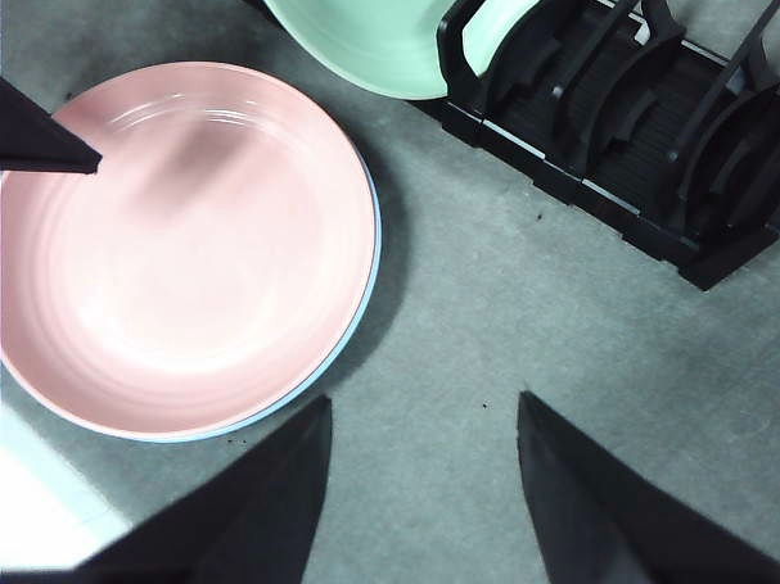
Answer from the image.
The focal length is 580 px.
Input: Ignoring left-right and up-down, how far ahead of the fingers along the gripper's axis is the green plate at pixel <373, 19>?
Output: 22.6 centimeters.
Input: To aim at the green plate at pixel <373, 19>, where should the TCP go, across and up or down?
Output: Left: 2.6 centimeters; up: 8.6 centimeters.
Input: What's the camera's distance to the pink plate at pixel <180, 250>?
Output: 32.3 centimeters.
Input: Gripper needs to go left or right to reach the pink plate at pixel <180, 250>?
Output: Left.
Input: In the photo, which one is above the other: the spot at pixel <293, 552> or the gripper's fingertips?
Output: The gripper's fingertips.
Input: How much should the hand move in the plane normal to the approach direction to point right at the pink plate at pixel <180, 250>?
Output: Left: 13.4 centimeters; down: 3.3 centimeters.
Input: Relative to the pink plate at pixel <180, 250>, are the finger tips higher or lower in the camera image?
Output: Lower.
